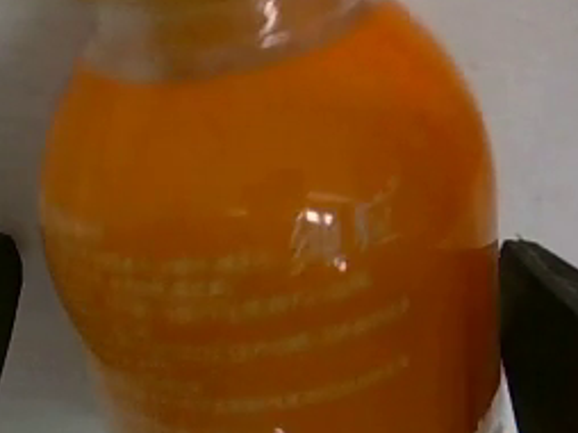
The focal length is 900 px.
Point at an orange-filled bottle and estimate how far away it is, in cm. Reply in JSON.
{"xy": [271, 215], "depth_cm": 10.7}
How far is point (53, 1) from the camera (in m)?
0.136
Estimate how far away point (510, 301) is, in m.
0.140
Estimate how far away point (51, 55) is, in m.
0.140
